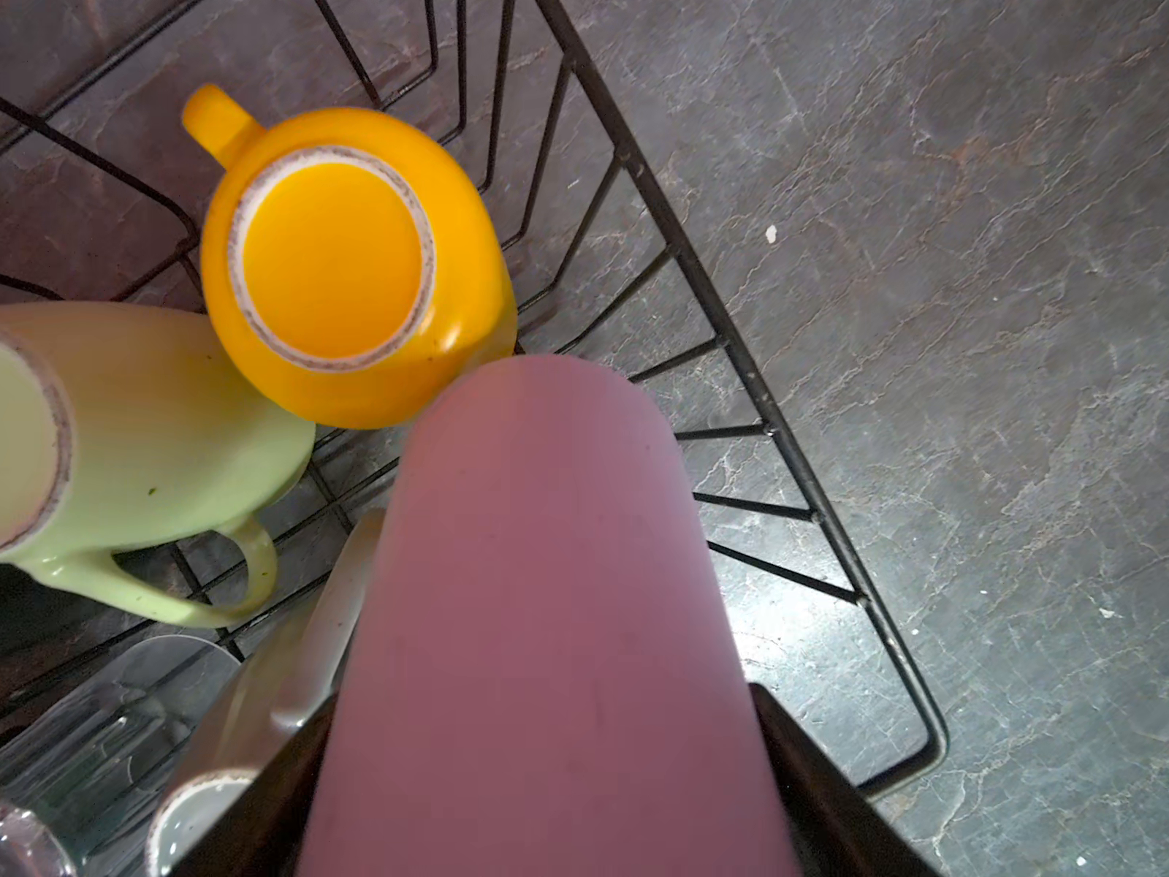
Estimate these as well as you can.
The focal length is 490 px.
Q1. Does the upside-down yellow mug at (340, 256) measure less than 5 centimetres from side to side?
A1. No

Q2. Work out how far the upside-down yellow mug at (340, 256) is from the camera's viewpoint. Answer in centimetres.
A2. In this image, the depth of the upside-down yellow mug at (340, 256) is roughly 12.3 centimetres.

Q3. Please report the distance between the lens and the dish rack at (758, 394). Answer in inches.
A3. The dish rack at (758, 394) sits 5.0 inches from the camera.

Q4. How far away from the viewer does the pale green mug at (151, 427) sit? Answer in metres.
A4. The pale green mug at (151, 427) is at a depth of 0.140 metres.

